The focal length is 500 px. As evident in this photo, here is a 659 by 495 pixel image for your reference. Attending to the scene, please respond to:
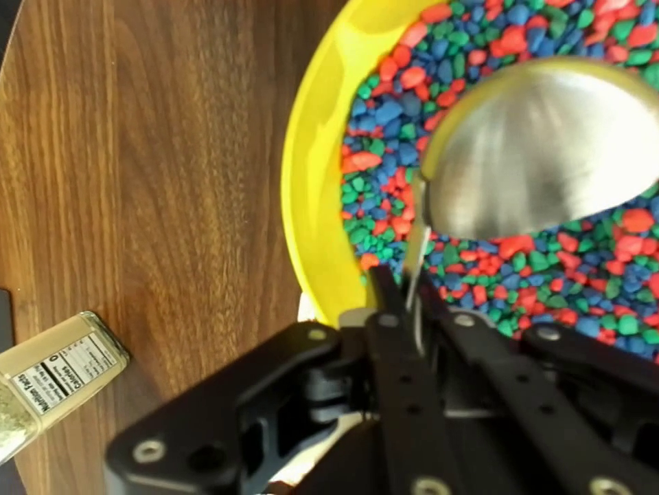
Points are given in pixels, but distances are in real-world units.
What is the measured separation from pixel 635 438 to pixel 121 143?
0.251 metres

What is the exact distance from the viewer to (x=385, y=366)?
10.5cm

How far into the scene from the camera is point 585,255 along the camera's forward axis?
0.187 m

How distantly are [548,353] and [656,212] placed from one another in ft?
0.261

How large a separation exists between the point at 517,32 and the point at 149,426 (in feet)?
0.528

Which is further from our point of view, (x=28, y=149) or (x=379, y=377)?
(x=28, y=149)

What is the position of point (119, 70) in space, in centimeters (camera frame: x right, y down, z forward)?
(-10.7, -9.0, 25.2)

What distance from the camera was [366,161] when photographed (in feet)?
0.627

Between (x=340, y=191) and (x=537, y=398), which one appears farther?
(x=340, y=191)

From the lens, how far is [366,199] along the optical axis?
19.7 cm

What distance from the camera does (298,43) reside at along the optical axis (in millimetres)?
226

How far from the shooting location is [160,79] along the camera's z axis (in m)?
0.247

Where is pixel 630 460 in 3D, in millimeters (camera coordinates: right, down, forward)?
(45, 32, 78)

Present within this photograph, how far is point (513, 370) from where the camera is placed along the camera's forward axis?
0.345 feet

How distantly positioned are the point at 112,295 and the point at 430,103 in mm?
211

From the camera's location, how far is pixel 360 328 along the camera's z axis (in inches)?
5.11

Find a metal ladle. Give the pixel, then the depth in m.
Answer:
(555, 151), 0.124 m

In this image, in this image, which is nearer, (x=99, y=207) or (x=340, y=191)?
(x=340, y=191)
